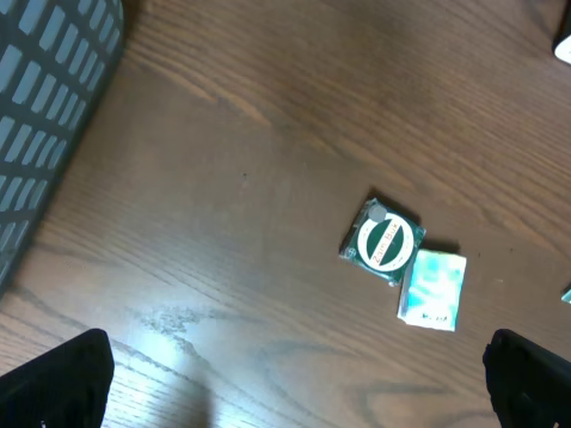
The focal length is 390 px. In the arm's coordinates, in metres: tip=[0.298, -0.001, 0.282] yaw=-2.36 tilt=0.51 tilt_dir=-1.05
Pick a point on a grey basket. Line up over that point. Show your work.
Grey basket: at (14, 59)
Where the gripper would land: (252, 260)
Offset right in the image ≈ -0.139 m
Offset up in the image ≈ 0.123 m
Image right, in the arm's axes = (cos(yaw), sin(yaw)) = (cos(-2.36), sin(-2.36)) = (-0.710, -0.704)
Image up, in the arm's axes = (-sin(yaw), cos(yaw)) = (0.704, -0.710)
Move = offset right · image right + offset up · image up = -0.139 · (-0.710, -0.704) + 0.123 · (0.704, -0.710) = (0.185, 0.011) m
New position = tip + move = (0.298, -0.001) + (0.185, 0.011) = (0.483, 0.010) m
Length of the move = √(0.185² + 0.011²) = 0.185 m
Lined up before moving (within 0.02 m)? 0.185 ≥ 0.02, so no
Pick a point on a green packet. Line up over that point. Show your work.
Green packet: at (381, 243)
Where the gripper would land: (252, 260)
Offset right in the image ≈ 0.123 m
Offset up in the image ≈ 0.019 m
Image right, in the arm's axes = (cos(yaw), sin(yaw)) = (cos(-2.36), sin(-2.36)) = (-0.710, -0.704)
Image up, in the arm's axes = (-sin(yaw), cos(yaw)) = (0.704, -0.710)
Move = offset right · image right + offset up · image up = 0.123 · (-0.710, -0.704) + 0.019 · (0.704, -0.710) = (-0.074, -0.100) m
New position = tip + move = (0.298, -0.001) + (-0.074, -0.100) = (0.224, -0.101) m
Length of the move = √((-0.074)² + (-0.100)²) = 0.124 m
Lined up before moving (within 0.02 m)? 0.124 ≥ 0.02, so no
